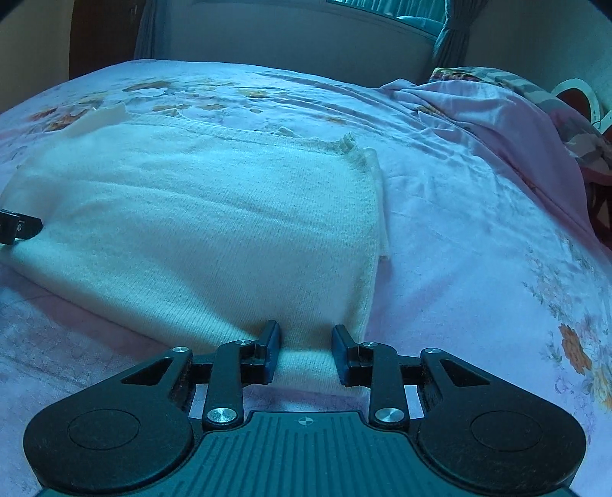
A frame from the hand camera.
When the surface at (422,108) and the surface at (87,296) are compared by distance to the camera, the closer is the surface at (87,296).
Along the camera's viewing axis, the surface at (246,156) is 263mm out.
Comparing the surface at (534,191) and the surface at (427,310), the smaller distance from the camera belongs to the surface at (427,310).
